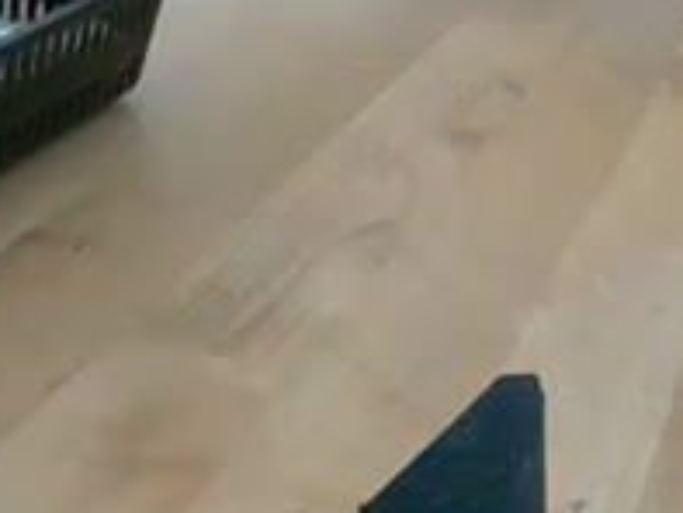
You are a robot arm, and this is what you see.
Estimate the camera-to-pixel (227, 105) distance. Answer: 41.3 cm
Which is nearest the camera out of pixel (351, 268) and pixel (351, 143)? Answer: pixel (351, 268)
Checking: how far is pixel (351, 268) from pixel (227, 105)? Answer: 10.5 cm
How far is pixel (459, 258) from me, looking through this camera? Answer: 34.8 cm
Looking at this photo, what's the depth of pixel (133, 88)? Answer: 41.5 cm
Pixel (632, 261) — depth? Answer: 35.5 cm
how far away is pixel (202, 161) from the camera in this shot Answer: 38.0 cm
